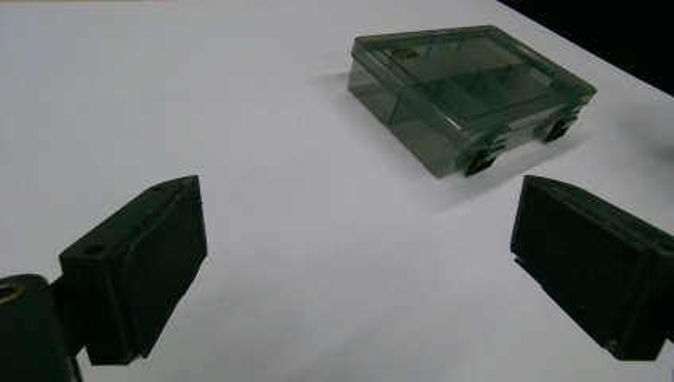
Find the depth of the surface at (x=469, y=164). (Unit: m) 0.265 m, roughly.
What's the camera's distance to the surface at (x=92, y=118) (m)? Estimated at 0.230 m.
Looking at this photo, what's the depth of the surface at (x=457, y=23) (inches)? Depth: 19.7 in.
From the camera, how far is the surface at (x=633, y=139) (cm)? Its depth is about 37.7 cm.
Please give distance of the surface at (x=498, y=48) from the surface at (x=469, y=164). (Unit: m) About 0.181 m.
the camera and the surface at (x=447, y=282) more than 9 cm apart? yep
